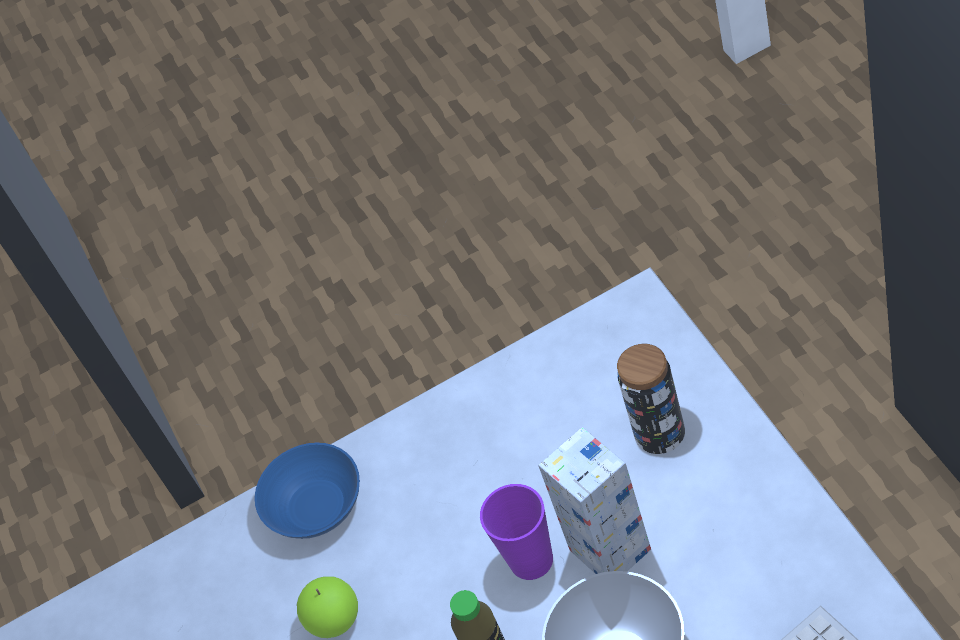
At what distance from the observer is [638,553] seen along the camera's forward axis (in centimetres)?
206.4

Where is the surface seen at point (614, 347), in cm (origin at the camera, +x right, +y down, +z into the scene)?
(16.5, 3.4, 225.8)

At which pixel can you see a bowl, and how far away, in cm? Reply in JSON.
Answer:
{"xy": [307, 490], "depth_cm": 222.7}

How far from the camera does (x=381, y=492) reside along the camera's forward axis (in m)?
2.207

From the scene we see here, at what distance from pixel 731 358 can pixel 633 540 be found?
0.988 metres

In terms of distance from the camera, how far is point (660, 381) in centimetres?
204.5

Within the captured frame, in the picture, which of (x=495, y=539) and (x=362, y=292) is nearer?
(x=495, y=539)

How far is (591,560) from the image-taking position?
2050 mm

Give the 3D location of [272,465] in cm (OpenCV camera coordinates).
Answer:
(-25.0, 17.5, 221.7)

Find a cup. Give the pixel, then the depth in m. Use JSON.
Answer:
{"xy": [514, 521], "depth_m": 2.086}

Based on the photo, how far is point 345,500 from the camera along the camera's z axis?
7.228ft

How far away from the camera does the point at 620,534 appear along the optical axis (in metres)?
2.012

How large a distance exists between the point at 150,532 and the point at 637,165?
105.8 centimetres

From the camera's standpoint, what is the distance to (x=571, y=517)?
1992 mm

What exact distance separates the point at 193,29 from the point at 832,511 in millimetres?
2110

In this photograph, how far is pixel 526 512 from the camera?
207.5cm

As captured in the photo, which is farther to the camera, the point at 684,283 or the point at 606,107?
the point at 606,107

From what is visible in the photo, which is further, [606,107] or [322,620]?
[606,107]

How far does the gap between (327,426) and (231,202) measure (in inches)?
22.53
